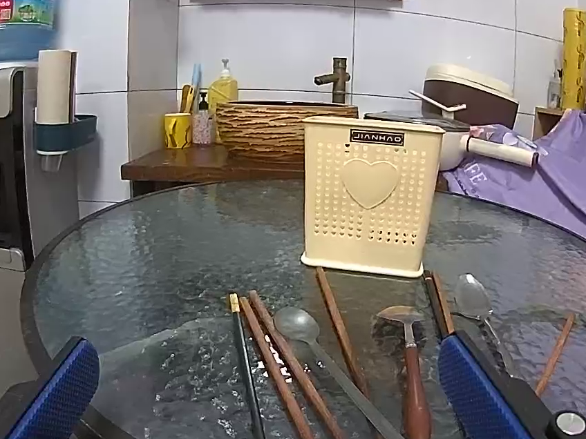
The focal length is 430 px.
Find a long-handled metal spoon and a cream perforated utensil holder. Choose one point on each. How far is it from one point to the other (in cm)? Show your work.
Long-handled metal spoon: at (338, 371), depth ≈ 28.1 cm
Cream perforated utensil holder: at (371, 199), depth ≈ 42.1 cm
Difference across the image ≈ 13.7 cm
Depth difference = 42.1 − 28.1 = 14.0 cm
Distance = √(difference across the image² + depth difference²) = √(13.7² + 14.0²) = 19.6 cm
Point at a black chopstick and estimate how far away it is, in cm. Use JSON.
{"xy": [253, 406], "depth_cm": 24.3}
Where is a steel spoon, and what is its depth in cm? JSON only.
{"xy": [470, 300], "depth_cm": 35.6}
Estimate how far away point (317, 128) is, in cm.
41.5
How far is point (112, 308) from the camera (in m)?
0.357
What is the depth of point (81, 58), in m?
1.008
